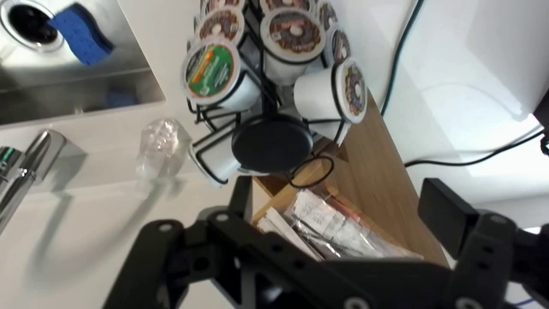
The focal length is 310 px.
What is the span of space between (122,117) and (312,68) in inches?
20.71

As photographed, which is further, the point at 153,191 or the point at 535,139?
the point at 535,139

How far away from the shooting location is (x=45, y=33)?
69.3cm

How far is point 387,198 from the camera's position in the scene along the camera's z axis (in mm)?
398

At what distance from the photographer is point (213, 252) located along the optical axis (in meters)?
0.113

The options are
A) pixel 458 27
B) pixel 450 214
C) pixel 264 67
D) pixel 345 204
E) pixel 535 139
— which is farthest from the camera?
pixel 535 139

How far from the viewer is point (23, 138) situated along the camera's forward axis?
681 millimetres

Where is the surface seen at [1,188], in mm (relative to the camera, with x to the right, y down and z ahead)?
(-475, 57, 545)

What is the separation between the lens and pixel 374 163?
0.428 metres

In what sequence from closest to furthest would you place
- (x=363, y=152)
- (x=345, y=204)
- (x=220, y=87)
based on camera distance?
1. (x=220, y=87)
2. (x=345, y=204)
3. (x=363, y=152)

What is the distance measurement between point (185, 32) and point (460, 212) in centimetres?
51.4

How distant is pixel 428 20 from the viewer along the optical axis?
0.541 meters

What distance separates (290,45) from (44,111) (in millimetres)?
799

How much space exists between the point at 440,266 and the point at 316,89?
0.577 ft

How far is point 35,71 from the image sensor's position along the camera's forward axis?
75.6 centimetres

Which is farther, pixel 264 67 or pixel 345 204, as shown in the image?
pixel 345 204

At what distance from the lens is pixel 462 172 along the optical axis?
0.849 metres

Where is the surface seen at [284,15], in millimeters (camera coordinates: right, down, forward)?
(6, -114, 256)

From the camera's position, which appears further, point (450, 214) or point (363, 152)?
point (363, 152)

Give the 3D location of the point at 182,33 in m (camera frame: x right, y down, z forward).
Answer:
(-0.159, -0.205, 0.528)

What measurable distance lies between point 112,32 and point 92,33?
0.124ft

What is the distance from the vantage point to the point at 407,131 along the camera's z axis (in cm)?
73.4

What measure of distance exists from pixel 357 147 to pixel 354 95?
180mm
